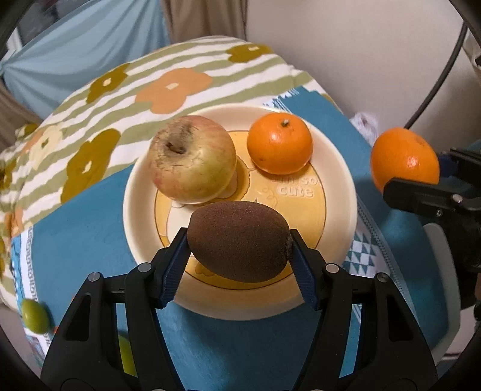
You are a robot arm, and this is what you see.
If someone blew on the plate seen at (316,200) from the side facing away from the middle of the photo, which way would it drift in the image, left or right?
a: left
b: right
a
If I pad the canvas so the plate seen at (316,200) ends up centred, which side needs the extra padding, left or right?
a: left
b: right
b
